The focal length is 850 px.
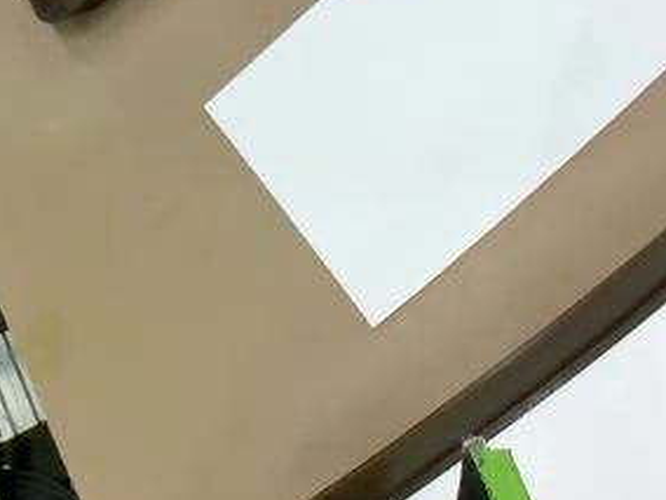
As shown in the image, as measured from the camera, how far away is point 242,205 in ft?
1.816

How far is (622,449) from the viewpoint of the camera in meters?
0.417

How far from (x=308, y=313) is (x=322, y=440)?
0.255 ft

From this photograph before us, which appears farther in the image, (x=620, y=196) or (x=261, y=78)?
(x=261, y=78)

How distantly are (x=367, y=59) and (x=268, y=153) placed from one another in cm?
9.0

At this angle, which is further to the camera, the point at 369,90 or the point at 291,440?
the point at 369,90

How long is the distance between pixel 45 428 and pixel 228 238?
12.66 inches

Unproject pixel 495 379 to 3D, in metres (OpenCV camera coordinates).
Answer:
(0.087, 0.068, 0.440)

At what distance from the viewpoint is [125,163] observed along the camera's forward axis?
1.980 feet

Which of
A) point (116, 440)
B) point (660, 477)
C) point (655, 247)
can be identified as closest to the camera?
point (660, 477)

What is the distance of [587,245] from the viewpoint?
0.461 metres

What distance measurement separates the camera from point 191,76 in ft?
1.971

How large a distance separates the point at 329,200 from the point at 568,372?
18.4 centimetres

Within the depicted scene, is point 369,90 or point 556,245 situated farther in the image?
point 369,90

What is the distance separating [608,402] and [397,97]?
0.230 m

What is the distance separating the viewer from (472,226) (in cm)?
48.9

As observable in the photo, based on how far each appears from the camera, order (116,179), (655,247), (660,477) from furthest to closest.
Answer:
(116,179) > (655,247) > (660,477)

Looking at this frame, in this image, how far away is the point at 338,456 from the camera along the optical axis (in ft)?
1.576

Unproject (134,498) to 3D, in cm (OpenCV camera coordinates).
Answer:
(-12.5, 16.2, 52.3)

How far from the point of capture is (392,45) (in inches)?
21.39

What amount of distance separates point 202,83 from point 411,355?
0.831 feet

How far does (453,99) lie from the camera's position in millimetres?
516

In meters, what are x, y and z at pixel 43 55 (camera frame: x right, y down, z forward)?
(-0.242, -0.165, 0.672)
